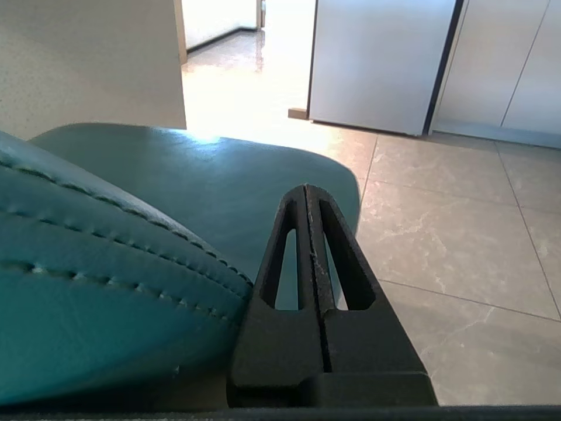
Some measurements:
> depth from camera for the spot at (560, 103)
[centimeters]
About 178 centimeters.
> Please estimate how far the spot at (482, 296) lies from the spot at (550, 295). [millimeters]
About 209 millimeters apart.
